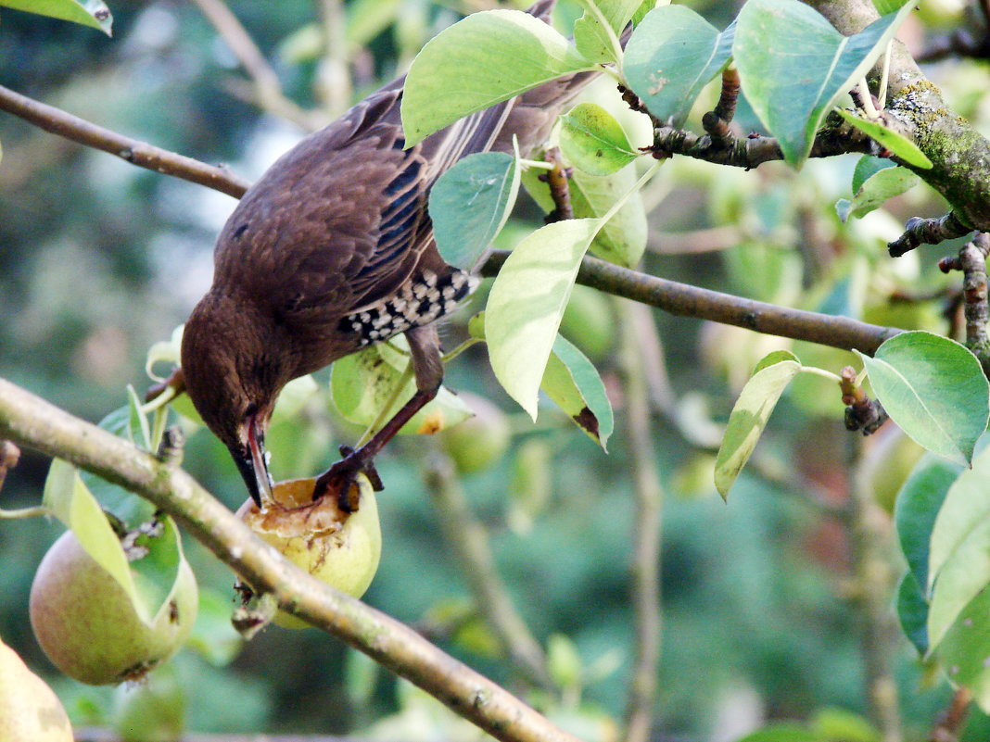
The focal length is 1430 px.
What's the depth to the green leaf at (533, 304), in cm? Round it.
32 centimeters
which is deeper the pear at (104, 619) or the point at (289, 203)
The point at (289, 203)
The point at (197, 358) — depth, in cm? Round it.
46 centimeters
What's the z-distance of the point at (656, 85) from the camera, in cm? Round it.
30 centimeters
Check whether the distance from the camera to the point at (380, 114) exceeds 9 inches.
Yes
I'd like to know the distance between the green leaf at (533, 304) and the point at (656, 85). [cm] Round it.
6 centimeters
